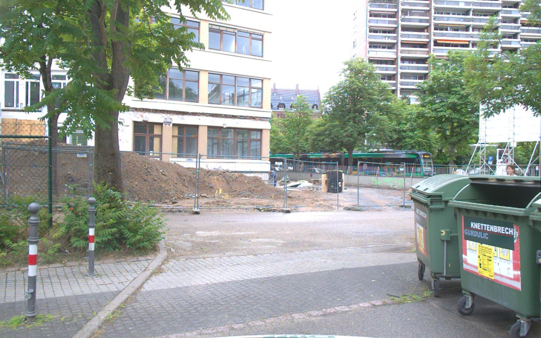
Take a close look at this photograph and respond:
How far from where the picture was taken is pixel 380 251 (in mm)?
9166

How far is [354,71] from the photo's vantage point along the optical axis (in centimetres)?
4872

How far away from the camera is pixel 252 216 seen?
15552 millimetres

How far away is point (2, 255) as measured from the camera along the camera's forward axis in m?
6.89

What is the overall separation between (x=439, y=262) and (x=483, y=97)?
8.54 metres

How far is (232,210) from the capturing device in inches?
674

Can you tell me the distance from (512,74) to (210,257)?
8.98m

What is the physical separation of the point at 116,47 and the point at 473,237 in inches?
265

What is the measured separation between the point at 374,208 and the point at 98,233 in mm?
14323

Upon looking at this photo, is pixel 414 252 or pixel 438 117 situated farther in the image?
pixel 438 117

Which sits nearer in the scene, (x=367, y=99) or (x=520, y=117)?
(x=520, y=117)

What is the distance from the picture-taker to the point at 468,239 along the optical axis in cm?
495

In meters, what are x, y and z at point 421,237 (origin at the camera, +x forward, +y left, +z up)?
(6.56, -2.11, -0.99)

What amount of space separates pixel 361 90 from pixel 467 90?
35.5 m

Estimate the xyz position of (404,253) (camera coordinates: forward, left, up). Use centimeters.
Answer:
(892, -254, -164)

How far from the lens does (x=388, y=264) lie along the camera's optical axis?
7.63 meters

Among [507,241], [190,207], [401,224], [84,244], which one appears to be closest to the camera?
[507,241]

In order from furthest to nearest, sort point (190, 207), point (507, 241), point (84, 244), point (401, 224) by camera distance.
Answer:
point (190, 207)
point (401, 224)
point (84, 244)
point (507, 241)

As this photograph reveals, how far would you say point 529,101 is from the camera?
1321 cm

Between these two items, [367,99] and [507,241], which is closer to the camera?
[507,241]

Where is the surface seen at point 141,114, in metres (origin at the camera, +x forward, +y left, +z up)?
(33.96, 9.99, 3.71)

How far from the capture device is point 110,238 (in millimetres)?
7302

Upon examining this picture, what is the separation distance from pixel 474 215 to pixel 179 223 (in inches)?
383
